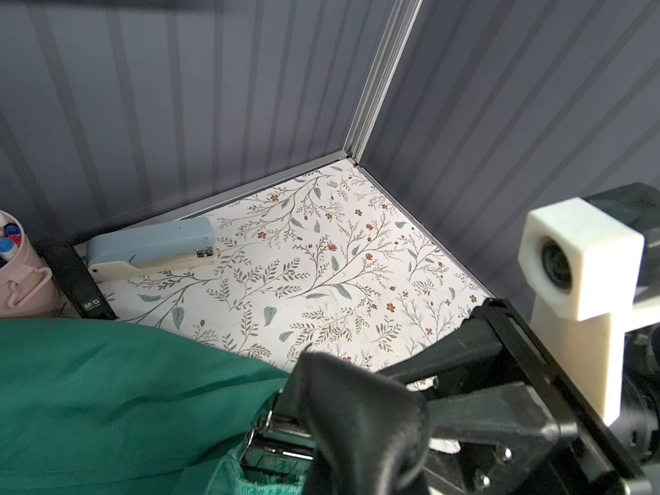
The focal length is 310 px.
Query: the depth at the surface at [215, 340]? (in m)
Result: roughly 0.439 meters
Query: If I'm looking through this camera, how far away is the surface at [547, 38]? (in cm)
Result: roughly 46.1 centimeters
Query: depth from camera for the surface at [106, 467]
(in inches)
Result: roughly 13.1 inches
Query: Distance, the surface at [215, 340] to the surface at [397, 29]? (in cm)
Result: roughly 62.1 centimeters
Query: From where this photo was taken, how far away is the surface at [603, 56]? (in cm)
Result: roughly 42.1 centimeters
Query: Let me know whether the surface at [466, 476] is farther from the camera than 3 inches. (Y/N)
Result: Y
